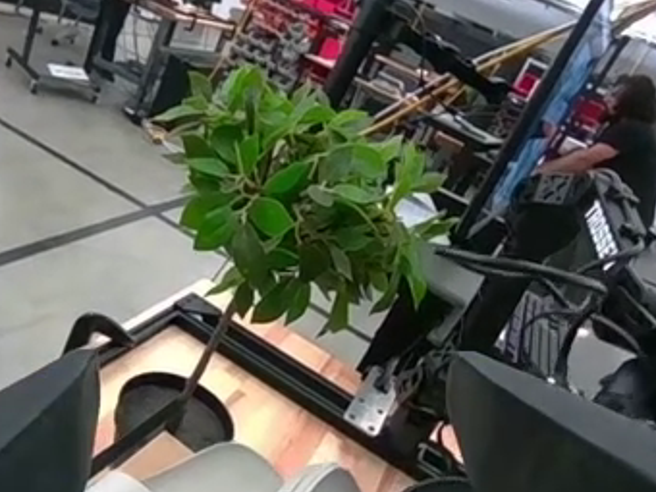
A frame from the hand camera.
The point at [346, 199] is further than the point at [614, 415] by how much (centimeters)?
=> Around 39.0 centimetres.
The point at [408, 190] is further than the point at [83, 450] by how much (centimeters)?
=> Around 43.0 centimetres.
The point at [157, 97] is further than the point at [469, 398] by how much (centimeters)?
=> Around 365.2 centimetres.
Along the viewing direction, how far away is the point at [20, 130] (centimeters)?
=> Around 286.3 centimetres.
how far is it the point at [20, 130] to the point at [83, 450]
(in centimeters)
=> Around 319.3 centimetres.
